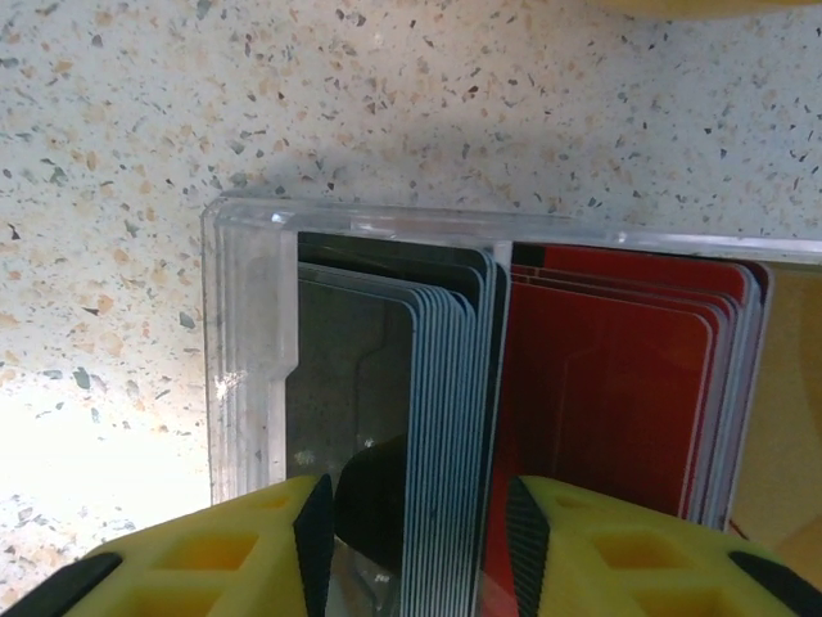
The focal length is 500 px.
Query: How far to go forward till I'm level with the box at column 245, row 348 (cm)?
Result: about 4cm
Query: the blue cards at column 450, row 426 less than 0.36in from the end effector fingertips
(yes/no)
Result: no
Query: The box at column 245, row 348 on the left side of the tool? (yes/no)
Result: yes
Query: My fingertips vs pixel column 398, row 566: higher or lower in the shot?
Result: higher
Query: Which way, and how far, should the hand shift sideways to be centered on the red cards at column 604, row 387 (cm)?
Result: 3cm right
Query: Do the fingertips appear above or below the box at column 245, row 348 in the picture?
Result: below
